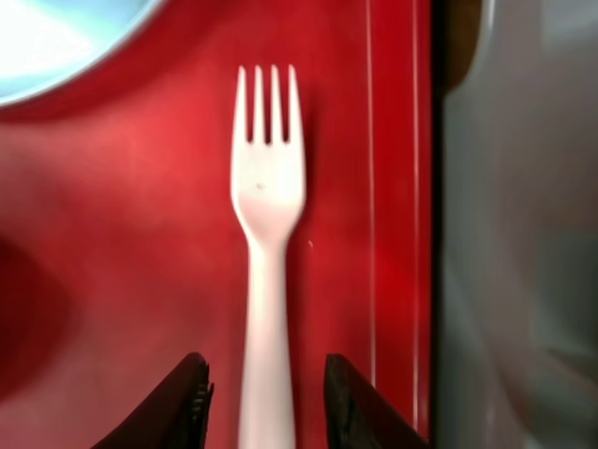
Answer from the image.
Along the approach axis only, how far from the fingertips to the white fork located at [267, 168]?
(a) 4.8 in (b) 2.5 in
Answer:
(b)
